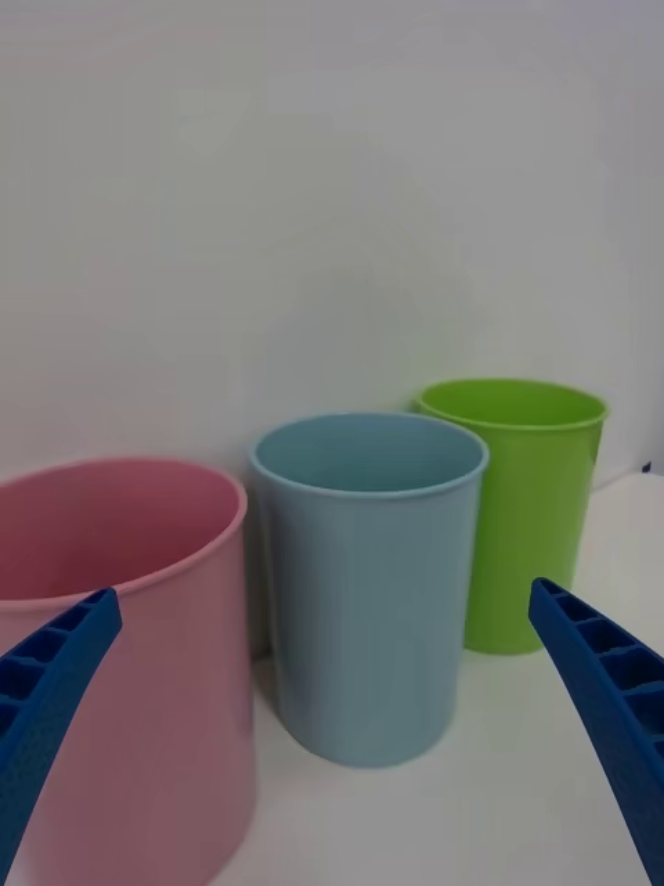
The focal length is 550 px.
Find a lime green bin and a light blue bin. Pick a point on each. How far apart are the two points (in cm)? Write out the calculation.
Lime green bin: at (519, 505), depth ≈ 44.3 cm
Light blue bin: at (365, 582), depth ≈ 33.6 cm
Offset in the image plane ≈ 13.7 cm
Depth offset = 44.3 - 33.6 = 10.7 cm
Straight-line distance = √(offset in the image plane² + depth offset²) = √(13.7² + 10.7²) = 17.4 cm
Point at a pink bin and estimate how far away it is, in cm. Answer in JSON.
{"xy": [125, 651], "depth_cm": 24.5}
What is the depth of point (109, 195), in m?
0.331
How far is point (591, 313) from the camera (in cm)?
66.6
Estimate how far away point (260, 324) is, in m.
0.414
